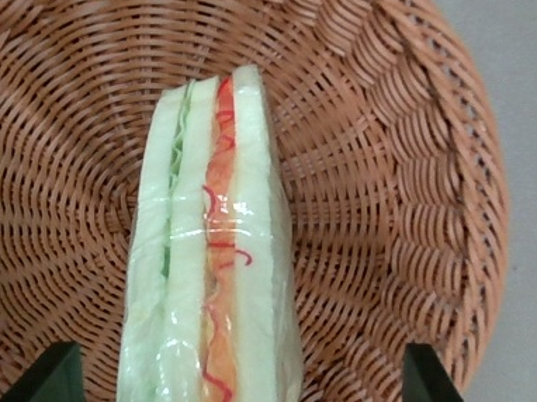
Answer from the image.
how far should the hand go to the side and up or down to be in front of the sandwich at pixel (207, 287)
1.4 cm left, then 1.5 cm up
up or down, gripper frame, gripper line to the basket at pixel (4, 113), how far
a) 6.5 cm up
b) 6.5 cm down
a) 6.5 cm up
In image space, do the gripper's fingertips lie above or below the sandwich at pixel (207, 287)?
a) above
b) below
b) below
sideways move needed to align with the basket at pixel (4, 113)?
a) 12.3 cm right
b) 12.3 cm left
b) 12.3 cm left
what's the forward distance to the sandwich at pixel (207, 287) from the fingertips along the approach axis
1.4 cm
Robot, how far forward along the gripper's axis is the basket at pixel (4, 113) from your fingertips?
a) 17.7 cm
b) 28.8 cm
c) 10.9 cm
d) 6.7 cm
c) 10.9 cm
